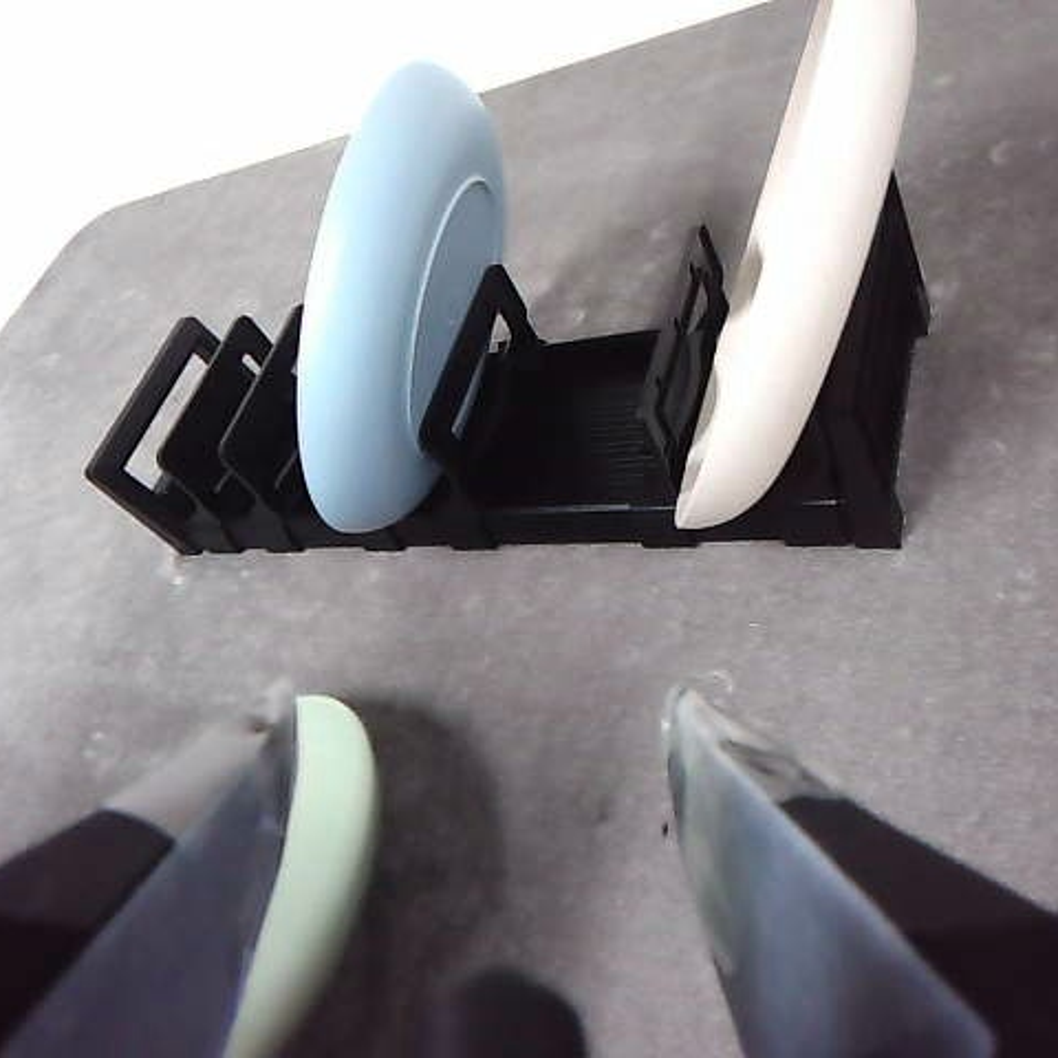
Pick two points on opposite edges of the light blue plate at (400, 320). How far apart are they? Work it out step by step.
Real size ≈ 18.3 cm
Opposite edges: (328, 525), (457, 78)
Size in pixels = √((457 − 328)² + (525 − 78)²) = 465 px
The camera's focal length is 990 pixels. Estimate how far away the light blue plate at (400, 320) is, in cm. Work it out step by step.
Distance from the camera = focal length × real size ÷ size in pixels = 990 × 18.3 ÷ 465 = 39.0 cm
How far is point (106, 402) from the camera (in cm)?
75.4
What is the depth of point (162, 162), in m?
0.899
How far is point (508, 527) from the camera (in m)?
0.452
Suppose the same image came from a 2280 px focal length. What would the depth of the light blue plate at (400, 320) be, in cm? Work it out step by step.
Distance from the camera = focal length × real size ÷ size in pixels = 2280 × 18.3 ÷ 465 = 89.7 cm
